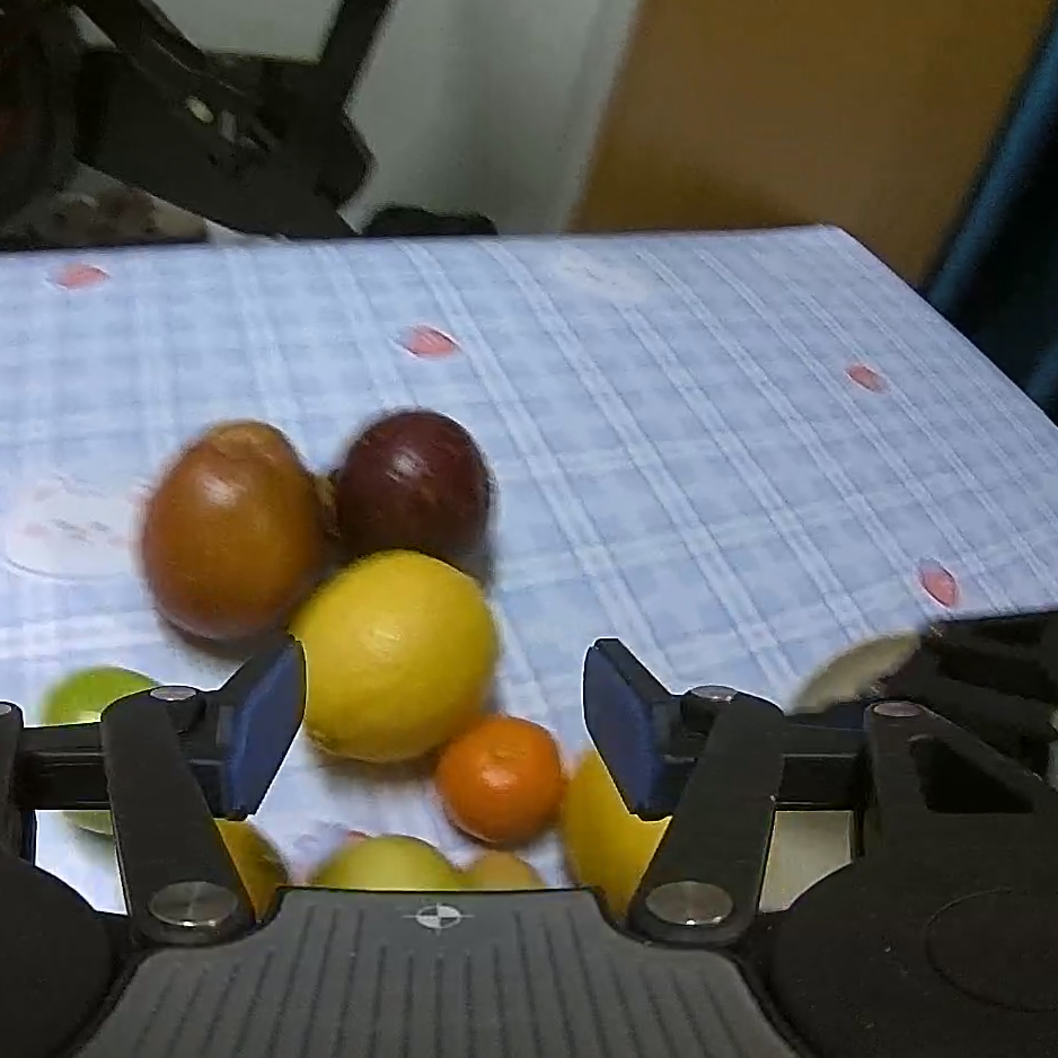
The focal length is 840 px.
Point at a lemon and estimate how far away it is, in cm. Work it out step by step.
Position in the image: (402, 642)
Edges: (384, 553), (410, 758)
Size in pixels = sqrt((410 - 384)^2 + (758 - 553)^2) = 207 px
Real size ≈ 5.7 cm
Distance from the camera = focal length * real size / size in pixels = 840 * 5.7 / 207 = 23.1 cm
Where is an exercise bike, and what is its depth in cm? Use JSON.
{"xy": [214, 107], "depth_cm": 76.4}
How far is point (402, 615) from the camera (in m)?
0.219
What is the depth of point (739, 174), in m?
0.620
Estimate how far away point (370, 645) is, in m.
0.214
